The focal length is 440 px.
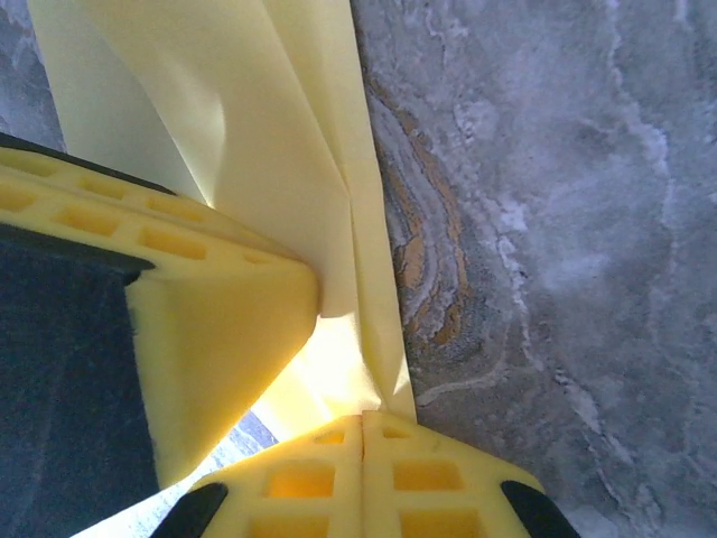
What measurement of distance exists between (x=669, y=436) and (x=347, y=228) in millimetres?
61

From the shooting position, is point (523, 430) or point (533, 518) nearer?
point (533, 518)

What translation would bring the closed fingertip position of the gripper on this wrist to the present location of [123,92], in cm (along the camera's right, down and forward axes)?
(-5.9, -7.9, 1.3)

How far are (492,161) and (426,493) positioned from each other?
50mm

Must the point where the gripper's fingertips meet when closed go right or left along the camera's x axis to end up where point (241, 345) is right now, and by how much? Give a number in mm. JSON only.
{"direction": "left", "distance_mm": 20}

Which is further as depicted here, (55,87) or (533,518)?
(55,87)

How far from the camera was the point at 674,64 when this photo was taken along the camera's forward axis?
54 millimetres

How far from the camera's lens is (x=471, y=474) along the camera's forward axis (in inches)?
2.57

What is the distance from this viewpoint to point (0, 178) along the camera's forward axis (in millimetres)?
63

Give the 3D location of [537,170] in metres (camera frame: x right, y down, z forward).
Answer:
(0.026, -0.015, 0.065)

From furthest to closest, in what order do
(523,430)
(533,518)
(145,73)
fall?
(145,73), (523,430), (533,518)

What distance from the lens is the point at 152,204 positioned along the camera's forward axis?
84mm

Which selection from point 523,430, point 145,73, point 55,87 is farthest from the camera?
point 55,87

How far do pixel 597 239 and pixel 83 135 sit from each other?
5.08 inches

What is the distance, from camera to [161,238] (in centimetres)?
7.1

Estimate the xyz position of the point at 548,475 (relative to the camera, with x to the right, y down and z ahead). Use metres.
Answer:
(0.033, 0.036, 0.077)

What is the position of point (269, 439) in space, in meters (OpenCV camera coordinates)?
(-0.024, 0.044, 0.113)

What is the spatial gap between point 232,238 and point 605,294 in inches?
2.56

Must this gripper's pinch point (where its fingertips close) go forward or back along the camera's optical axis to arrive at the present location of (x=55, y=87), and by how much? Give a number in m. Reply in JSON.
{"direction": "forward", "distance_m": 0.028}

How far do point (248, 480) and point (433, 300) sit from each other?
0.04 meters

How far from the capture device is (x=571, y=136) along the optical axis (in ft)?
0.20

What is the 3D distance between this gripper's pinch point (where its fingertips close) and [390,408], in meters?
0.01

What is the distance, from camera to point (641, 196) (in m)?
0.06

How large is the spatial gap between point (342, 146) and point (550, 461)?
2.62 inches

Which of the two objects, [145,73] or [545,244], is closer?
[545,244]

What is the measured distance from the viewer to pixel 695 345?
6.0cm

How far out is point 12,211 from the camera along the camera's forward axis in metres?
0.06
